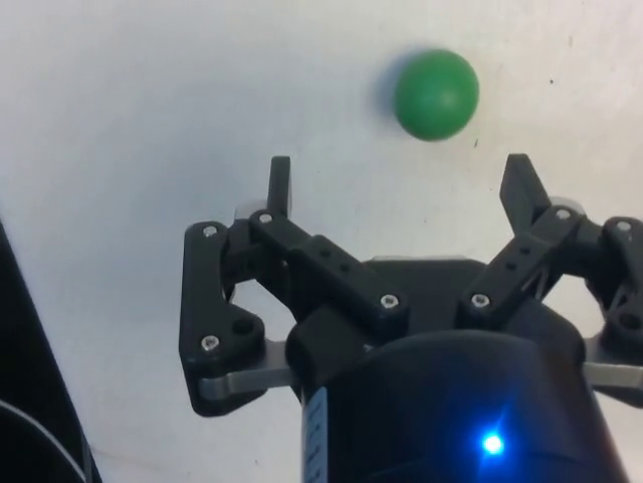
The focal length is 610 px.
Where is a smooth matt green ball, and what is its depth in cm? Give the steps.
Location: (436, 91)
Opposite edges: (437, 50), (437, 140)
Size in pixels = 140 - 50 = 90 px
Actual size: about 4.3 cm
Distance from the camera = focal length * actual size / size in pixels = 610 * 4.3 / 90 = 29.1 cm
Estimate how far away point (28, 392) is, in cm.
53.3
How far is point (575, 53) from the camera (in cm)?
31.7
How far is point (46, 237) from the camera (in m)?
0.412
